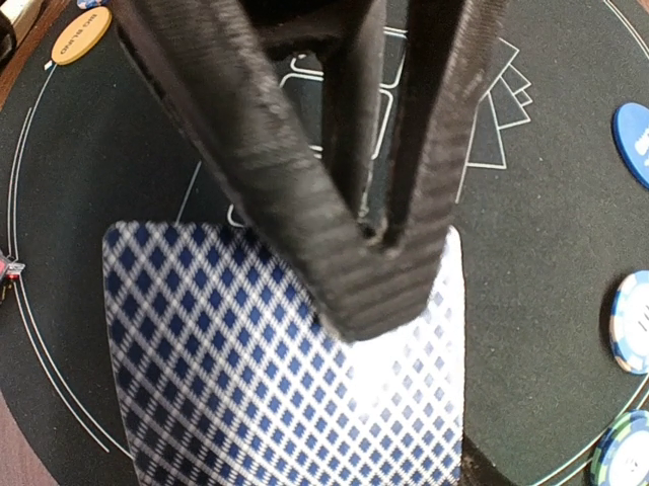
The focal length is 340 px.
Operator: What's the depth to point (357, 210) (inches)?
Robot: That's 3.2 in.
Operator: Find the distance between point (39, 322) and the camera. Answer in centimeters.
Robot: Somewhere near 11.6 cm.
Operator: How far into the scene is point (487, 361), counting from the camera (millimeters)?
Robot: The depth is 104 mm.
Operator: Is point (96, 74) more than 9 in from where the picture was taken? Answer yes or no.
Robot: no
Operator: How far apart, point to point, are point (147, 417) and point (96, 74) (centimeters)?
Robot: Best guess: 19.2 cm.
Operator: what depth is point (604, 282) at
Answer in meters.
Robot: It's about 0.106 m away.
